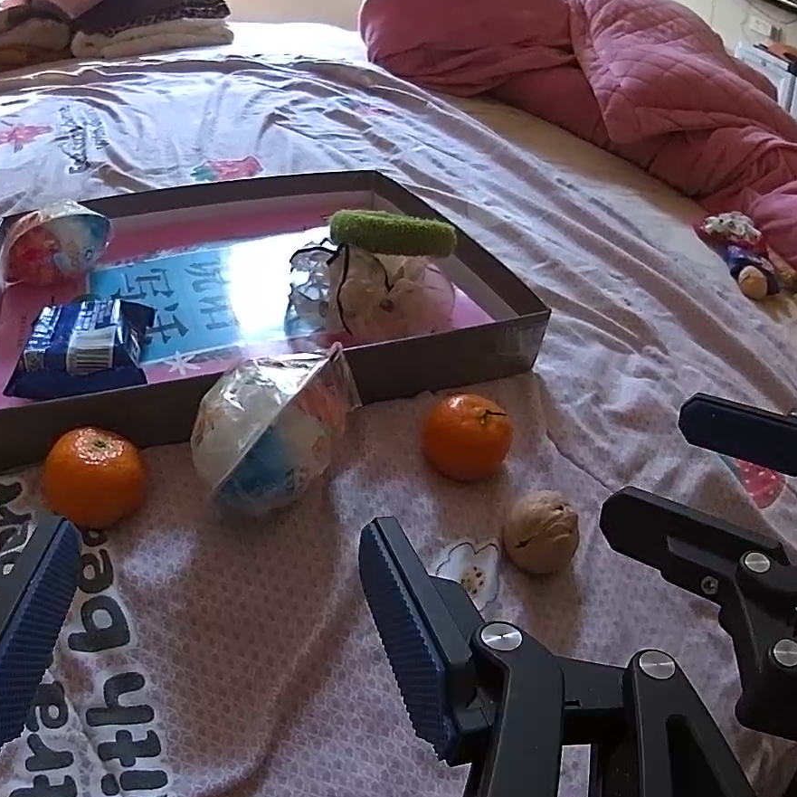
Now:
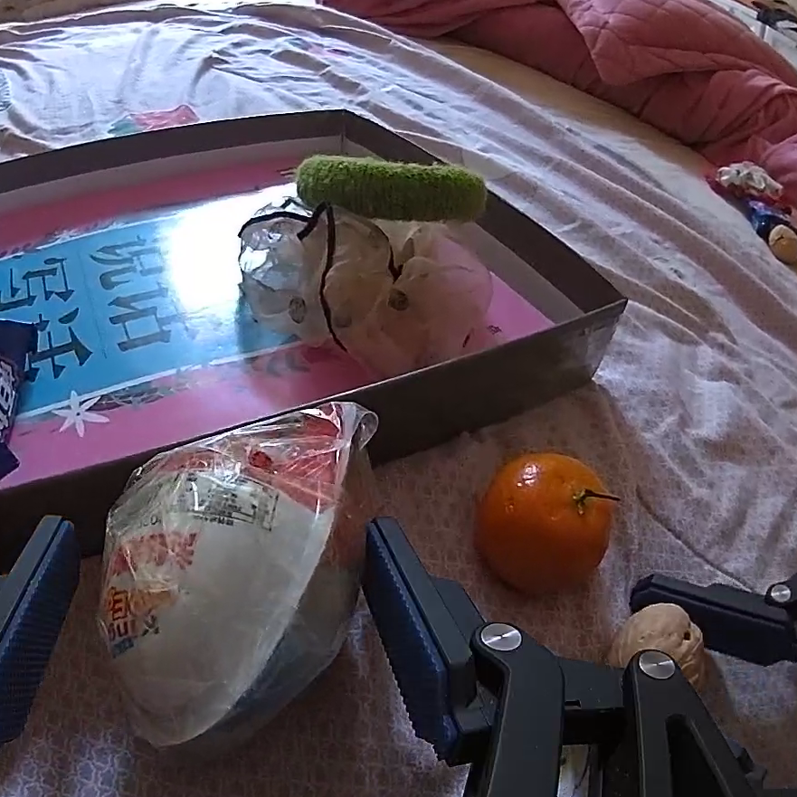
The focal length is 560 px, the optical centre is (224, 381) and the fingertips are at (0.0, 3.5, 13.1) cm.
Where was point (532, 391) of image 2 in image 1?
[478, 370]
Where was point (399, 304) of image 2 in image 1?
[387, 307]
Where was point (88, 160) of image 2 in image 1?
[178, 199]
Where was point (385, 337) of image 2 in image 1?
[377, 327]
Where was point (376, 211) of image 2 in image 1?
[377, 248]
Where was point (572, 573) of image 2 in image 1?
[484, 466]
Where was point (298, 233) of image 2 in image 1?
[327, 261]
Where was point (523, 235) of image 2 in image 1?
[487, 268]
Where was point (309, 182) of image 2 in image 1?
[336, 228]
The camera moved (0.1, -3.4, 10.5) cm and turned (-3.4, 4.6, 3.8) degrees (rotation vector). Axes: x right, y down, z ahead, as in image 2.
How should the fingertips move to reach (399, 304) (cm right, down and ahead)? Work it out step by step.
Same point in image 1: (387, 307)
Lens distortion: small
Corrected for the turn = (387, 307) rotated by (3.4, -4.6, -3.8) degrees = (334, 266)
Disparity in x = 334 - 399 = -65 px
Pixels from centre = 334 - 224 = 110 px
Depth = (focal length * move right - pixels from centre * move ahead) / disparity = (560 * 0.1 - 110 * 10.5) / (-65) = (56 - 1155) / (-65) = -1099 / (-65) = 16.9 cm
Right of the camera: about 5.5 cm
Down from the camera: about -2.4 cm
From the fingertips = (right, down, depth) - fingertips = (5.5, -2.4, 16.9) - (0.0, 3.5, 13.1) = (5.5, -5.9, 3.8) cm
Between the fingers? no
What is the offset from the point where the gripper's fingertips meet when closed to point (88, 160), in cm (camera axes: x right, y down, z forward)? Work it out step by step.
Same point in image 1: (178, 199)
Lens distortion: too large to triangulate
Depth by eye: about 29.3 cm
Right of the camera: about -7.7 cm
Down from the camera: about -12.5 cm
From the fingertips = (right, down, depth) - fingertips = (-7.7, -12.5, 29.3) - (0.0, 3.5, 13.1) = (-7.7, -16.0, 16.2) cm
Between the fingers? no
